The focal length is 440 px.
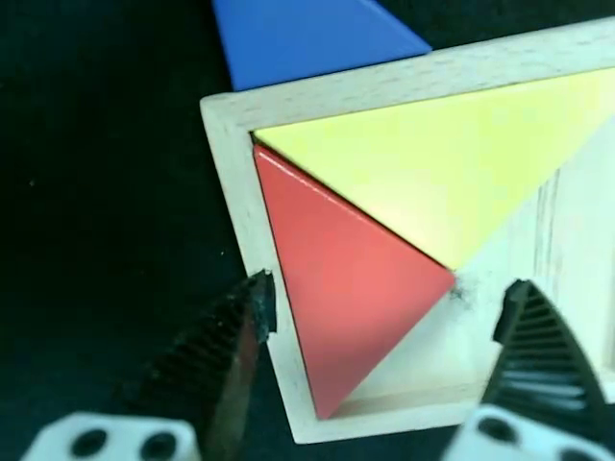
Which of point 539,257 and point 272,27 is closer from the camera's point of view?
point 272,27

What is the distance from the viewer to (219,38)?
0.353 ft

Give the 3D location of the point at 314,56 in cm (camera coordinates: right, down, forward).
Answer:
(0.3, -4.0, 10.5)

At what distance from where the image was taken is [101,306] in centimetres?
13.7

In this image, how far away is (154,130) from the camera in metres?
0.116

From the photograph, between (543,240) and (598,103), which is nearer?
(598,103)

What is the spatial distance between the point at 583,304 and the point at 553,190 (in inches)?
1.80

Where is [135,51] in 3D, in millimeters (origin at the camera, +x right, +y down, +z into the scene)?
(-41, -42, 108)

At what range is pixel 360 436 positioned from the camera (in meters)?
0.167

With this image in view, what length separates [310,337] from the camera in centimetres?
13.7

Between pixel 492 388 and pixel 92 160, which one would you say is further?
pixel 92 160

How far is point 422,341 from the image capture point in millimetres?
148

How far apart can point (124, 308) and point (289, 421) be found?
6.9 centimetres

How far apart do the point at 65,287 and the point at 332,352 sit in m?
0.085

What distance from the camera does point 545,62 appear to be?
0.109m

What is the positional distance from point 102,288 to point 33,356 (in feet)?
0.121

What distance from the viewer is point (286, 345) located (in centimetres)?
13.8

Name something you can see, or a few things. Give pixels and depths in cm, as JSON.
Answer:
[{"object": "yellow triangle", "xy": [452, 163], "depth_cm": 11.8}, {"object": "red triangle", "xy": [346, 299], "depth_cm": 13.2}]
